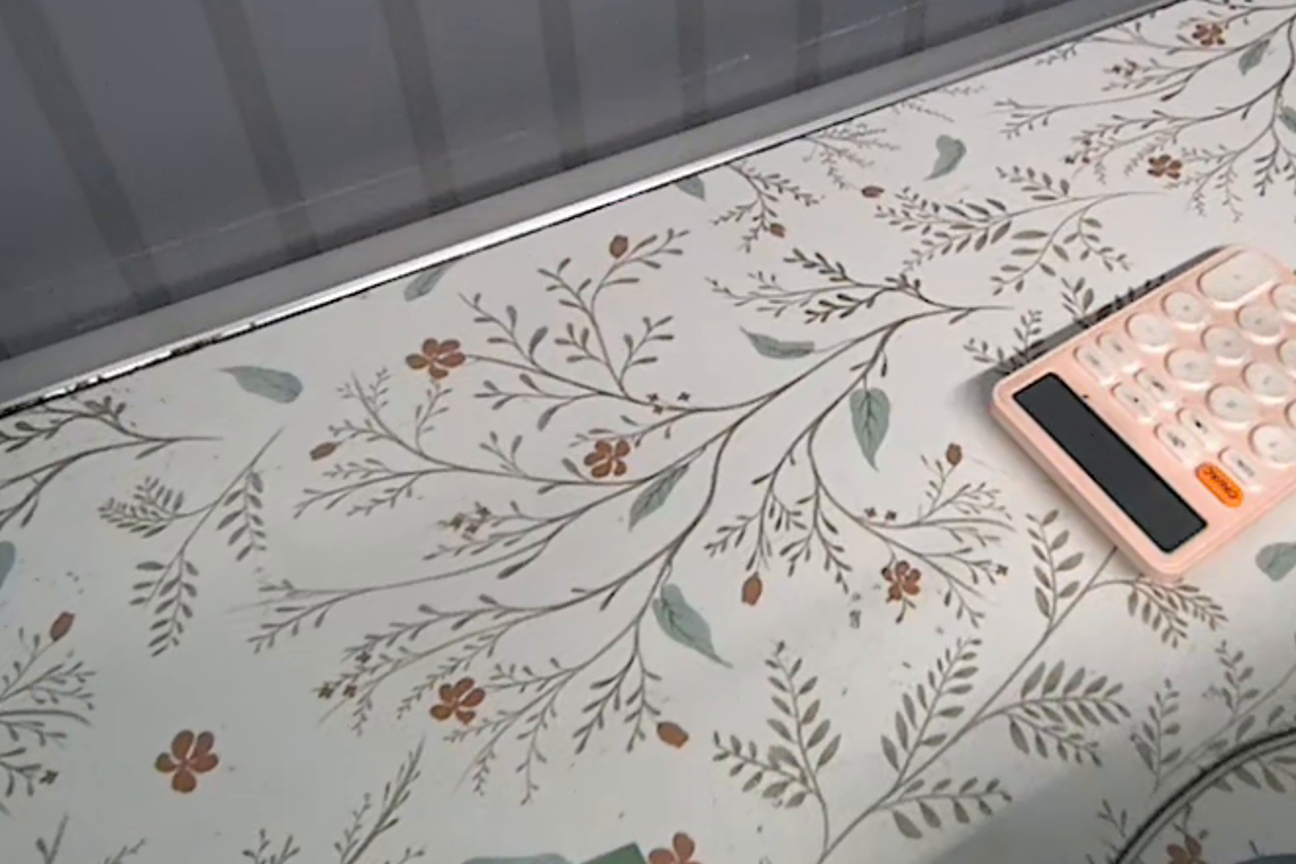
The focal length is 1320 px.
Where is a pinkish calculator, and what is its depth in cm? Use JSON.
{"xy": [1183, 410], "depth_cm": 45.0}
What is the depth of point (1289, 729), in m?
0.398
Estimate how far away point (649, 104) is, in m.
0.563
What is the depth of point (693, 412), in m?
0.457
